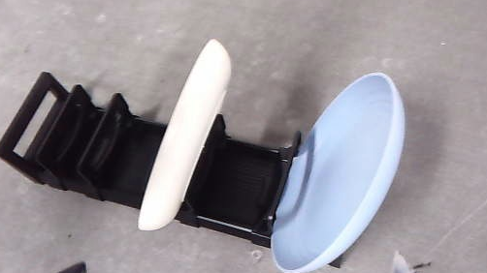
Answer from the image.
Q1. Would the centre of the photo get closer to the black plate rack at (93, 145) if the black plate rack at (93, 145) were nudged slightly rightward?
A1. Yes

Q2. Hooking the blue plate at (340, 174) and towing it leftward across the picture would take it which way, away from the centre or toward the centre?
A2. Toward the centre

